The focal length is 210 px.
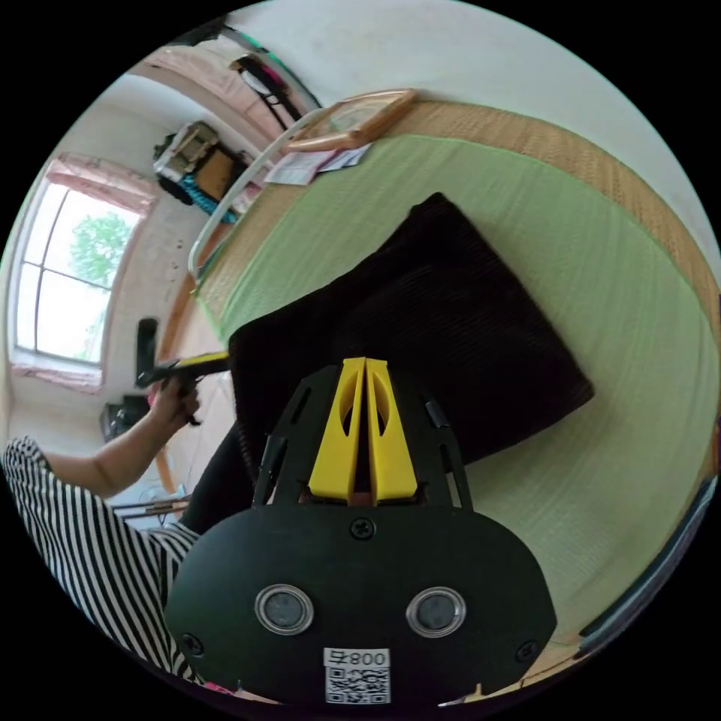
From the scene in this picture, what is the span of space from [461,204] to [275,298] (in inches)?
25.01

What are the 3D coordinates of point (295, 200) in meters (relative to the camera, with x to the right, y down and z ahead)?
(-0.301, -0.718, 0.722)

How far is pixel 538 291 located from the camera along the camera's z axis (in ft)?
1.079

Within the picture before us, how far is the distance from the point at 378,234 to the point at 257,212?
836 mm

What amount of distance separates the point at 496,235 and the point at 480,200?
130 mm

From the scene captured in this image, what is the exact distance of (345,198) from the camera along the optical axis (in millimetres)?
592

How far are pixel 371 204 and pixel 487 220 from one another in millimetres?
345

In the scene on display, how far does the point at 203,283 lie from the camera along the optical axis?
100.7 cm

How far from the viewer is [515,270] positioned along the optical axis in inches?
14.06

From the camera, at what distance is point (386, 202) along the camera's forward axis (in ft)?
1.700

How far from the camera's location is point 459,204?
1.391ft

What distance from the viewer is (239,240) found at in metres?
0.893

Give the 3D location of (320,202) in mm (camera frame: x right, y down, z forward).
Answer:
(-169, -620, 648)

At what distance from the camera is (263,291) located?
0.705 metres

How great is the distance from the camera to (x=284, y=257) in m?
0.681

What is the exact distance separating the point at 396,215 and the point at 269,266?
50.3 cm

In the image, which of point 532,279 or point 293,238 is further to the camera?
point 293,238

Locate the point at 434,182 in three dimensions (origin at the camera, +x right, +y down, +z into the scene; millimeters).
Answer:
(200, -534, 457)

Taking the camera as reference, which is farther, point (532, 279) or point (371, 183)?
point (371, 183)

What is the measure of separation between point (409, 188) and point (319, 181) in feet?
1.483
